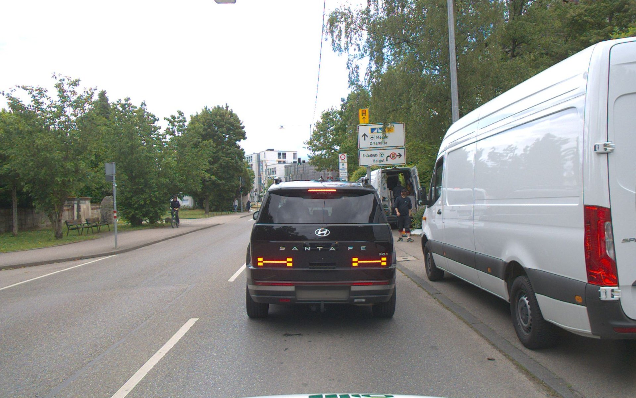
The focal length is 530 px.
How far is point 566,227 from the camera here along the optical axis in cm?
448

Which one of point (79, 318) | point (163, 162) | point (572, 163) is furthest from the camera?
point (163, 162)

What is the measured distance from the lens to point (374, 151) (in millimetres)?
22994

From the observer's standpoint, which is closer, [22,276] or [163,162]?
[22,276]

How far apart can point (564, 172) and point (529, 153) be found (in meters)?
0.75

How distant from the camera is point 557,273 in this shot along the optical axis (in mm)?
4683

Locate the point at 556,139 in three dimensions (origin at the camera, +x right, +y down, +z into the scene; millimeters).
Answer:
(2057, -470, 4711)

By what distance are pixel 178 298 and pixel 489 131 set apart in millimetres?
5082

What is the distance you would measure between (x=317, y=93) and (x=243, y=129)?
35.9 metres

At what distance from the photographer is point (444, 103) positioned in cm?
1951

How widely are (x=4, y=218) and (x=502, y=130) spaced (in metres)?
29.8

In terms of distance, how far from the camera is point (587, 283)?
13.7 ft

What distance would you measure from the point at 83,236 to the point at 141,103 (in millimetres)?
8859

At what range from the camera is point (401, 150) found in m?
22.8

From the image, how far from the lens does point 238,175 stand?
233ft

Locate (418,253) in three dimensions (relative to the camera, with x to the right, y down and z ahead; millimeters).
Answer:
(2510, 1439, 14082)

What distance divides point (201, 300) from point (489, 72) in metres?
14.1

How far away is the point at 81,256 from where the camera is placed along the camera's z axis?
1664 centimetres

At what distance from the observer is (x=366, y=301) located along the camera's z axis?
19.8 feet

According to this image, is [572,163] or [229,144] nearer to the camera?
[572,163]

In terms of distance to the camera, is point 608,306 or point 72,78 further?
point 72,78

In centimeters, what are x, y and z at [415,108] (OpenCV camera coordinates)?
(338, -305, 1957)

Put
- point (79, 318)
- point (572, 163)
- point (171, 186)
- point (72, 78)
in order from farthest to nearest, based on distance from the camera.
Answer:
point (171, 186)
point (72, 78)
point (79, 318)
point (572, 163)
